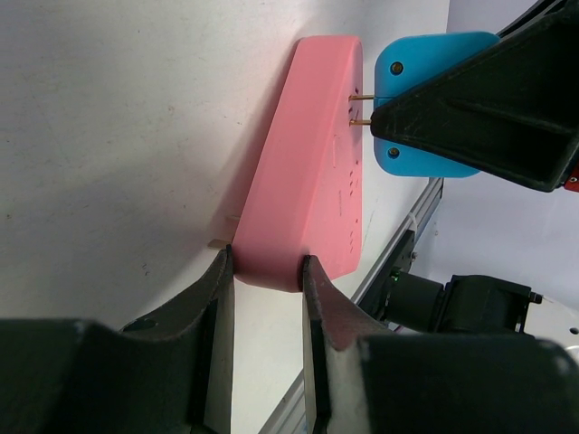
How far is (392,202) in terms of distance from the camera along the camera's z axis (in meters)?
0.406

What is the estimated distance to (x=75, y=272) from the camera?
11.7 cm

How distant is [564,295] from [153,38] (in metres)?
0.749

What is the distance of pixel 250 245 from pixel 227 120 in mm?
58

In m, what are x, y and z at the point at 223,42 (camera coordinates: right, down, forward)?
(-0.027, -0.074, 0.147)

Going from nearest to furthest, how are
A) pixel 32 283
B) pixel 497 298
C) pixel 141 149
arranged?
pixel 32 283, pixel 141 149, pixel 497 298

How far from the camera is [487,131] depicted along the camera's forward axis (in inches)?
6.11

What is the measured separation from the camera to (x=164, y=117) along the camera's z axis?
132 mm

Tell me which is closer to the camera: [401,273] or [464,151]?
[464,151]

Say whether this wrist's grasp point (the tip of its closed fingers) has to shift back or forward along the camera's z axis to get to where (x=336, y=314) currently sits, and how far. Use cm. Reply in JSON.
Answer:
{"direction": "back", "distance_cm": 6.5}

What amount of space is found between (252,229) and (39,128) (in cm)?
7.9

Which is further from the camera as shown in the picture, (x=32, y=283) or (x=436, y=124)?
(x=436, y=124)

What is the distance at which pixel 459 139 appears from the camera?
0.161m

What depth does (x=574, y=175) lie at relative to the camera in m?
0.142

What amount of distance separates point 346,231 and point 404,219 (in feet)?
0.975

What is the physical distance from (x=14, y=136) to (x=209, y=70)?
0.248ft

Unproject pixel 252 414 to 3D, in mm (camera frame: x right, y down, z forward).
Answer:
(-24, 135, 243)

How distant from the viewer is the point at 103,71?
110 millimetres

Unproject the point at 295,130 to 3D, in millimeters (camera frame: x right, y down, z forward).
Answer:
(3, -41, 162)

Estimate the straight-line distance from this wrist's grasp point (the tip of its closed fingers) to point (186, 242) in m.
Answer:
0.040

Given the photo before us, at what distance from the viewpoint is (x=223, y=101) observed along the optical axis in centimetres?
15.4

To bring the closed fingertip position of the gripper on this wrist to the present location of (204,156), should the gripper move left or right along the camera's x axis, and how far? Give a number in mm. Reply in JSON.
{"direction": "left", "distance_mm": 30}

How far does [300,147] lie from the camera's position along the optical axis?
0.158 meters

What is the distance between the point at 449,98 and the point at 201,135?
0.360 ft

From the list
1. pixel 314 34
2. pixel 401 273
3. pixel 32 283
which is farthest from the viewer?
pixel 401 273

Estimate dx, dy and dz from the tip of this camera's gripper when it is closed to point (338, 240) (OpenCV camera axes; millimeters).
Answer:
(34, -6, 50)
